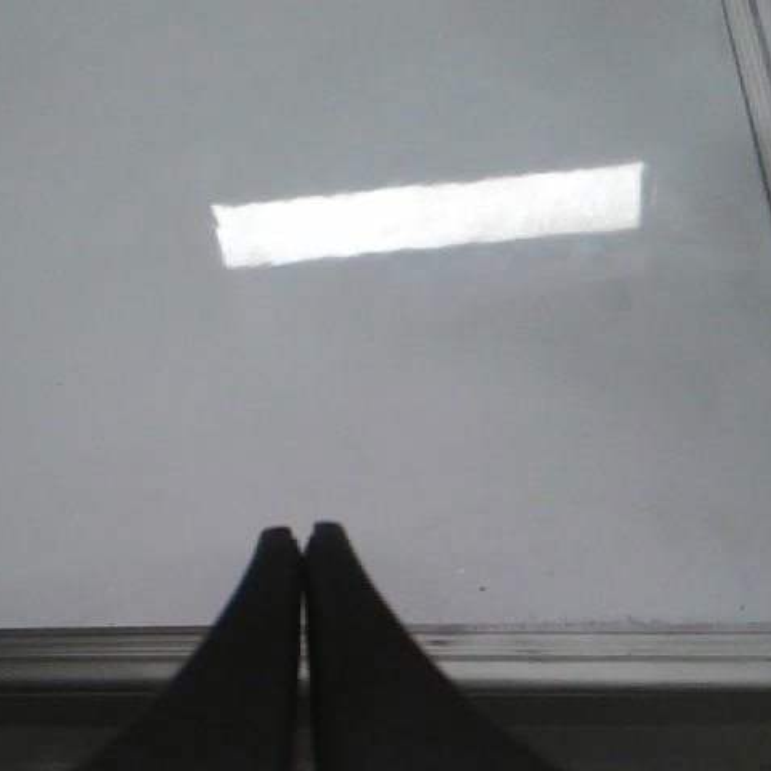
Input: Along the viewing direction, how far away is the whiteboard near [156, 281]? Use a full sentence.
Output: The whiteboard has a depth from the camera of 312 mm.
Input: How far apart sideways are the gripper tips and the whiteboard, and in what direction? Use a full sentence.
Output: To line the gripper up with the whiteboard, it needs to move 56 mm left.
